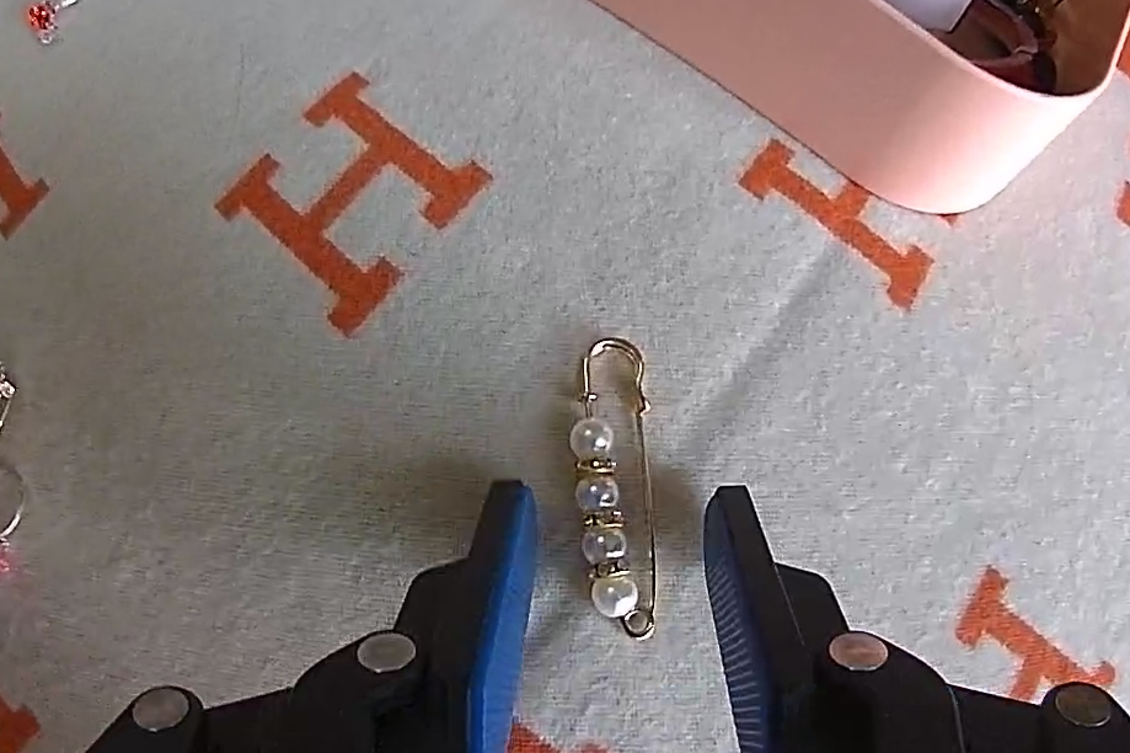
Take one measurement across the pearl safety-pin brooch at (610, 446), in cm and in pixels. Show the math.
Physical span ~ 5.3 cm
Endpoints: (604, 338), (620, 623)
Span in pixels = sqrt((620 - 604)**2 + (623 - 338)**2) = 285 px
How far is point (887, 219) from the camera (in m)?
0.16
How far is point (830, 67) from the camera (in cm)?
14.1
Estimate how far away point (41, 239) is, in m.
0.14
